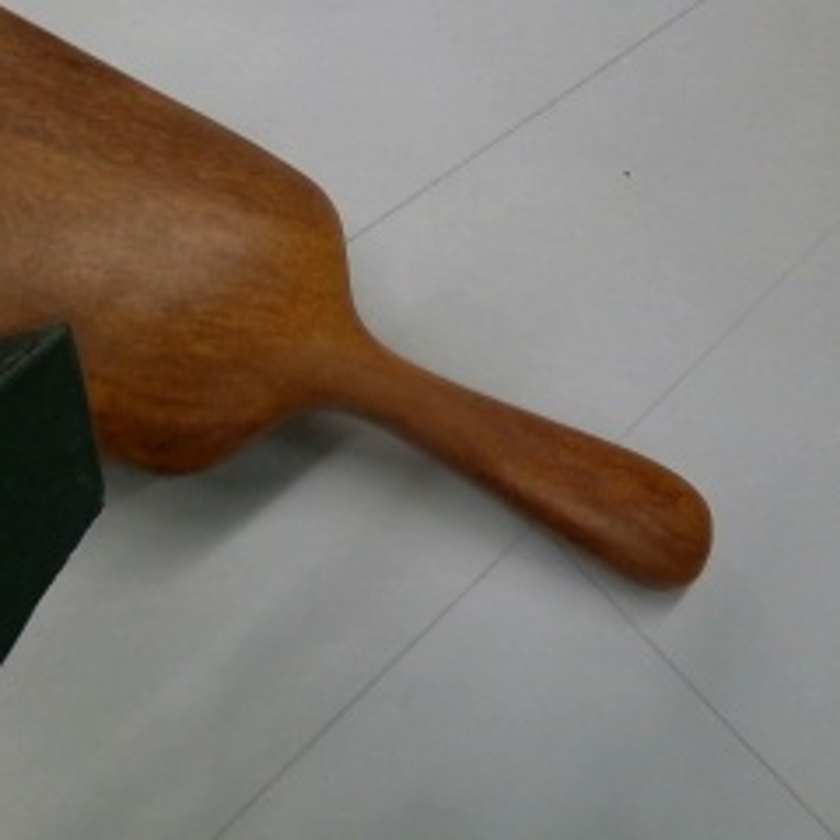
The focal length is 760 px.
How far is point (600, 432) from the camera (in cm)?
20.6
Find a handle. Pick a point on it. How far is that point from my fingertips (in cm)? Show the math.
Where the fingertips would meet: pixel (460, 387), depth ≈ 10.8 cm
Handle: pixel (582, 484), depth ≈ 17.8 cm
Ahead = object depth − fingertip depth = 17.8 − 10.8 = 7.0 cm
Right of the fingertips ≈ 3.2 cm
Down from the fingertips ≈ 2.0 cm
Total distance = √(ahead² + right² + down²) = √(7.0² + 3.2² + 2.0²) = 8.0 cm
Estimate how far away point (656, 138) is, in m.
0.25
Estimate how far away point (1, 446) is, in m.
0.07
